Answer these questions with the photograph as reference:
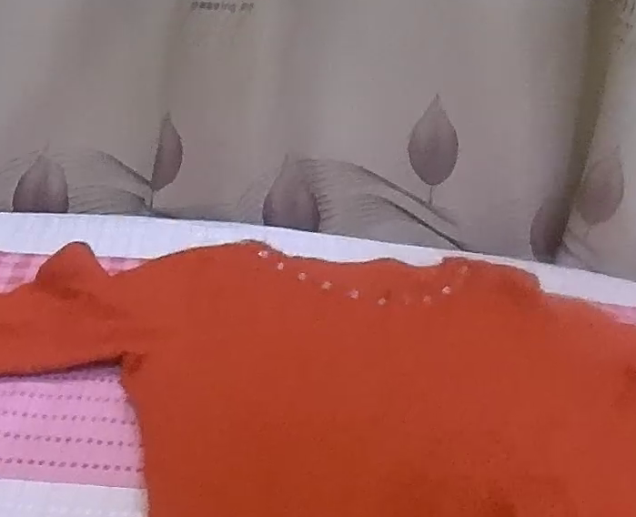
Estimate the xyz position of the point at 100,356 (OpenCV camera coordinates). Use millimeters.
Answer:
(-122, 53, 370)

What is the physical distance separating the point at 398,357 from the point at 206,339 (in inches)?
4.88

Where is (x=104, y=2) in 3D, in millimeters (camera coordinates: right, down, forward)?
(-188, -247, 588)

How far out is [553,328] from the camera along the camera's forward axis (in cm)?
52.6

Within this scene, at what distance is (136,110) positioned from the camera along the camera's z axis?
626 mm

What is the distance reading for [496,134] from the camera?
0.686 metres

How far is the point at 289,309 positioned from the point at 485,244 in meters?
0.319

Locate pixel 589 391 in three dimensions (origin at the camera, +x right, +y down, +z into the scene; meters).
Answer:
(0.188, 0.083, 0.437)

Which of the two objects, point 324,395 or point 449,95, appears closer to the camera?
point 324,395

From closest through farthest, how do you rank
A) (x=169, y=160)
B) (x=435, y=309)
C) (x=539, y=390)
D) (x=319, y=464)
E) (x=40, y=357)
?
1. (x=319, y=464)
2. (x=40, y=357)
3. (x=539, y=390)
4. (x=435, y=309)
5. (x=169, y=160)

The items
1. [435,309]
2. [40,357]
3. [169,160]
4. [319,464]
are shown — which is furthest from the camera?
[169,160]

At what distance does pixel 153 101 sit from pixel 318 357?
1.083 feet

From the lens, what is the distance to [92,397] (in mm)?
345

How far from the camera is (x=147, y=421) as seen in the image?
1.054ft

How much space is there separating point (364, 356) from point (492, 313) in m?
0.151

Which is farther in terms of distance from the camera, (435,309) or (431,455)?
(435,309)

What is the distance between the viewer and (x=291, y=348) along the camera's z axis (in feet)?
1.393

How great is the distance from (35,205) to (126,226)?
0.107m

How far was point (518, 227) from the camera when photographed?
0.720 m

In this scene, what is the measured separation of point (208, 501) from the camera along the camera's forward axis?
27.5 centimetres

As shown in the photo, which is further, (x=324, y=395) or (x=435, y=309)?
(x=435, y=309)

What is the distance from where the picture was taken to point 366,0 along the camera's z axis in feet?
2.046

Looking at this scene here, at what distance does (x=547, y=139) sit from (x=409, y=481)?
48.6 centimetres
